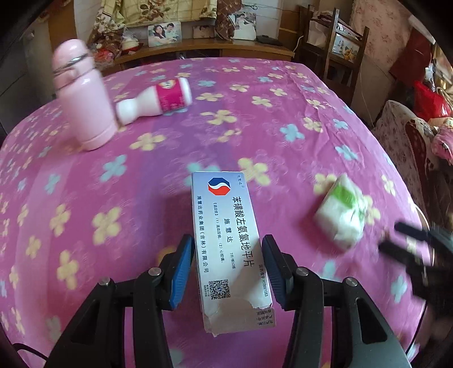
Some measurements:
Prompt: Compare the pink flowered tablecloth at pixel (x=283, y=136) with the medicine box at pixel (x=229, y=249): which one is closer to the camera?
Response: the medicine box

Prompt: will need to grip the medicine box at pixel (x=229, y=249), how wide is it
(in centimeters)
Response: 4.1cm

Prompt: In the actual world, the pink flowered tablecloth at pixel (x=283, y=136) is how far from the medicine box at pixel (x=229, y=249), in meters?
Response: 0.177m

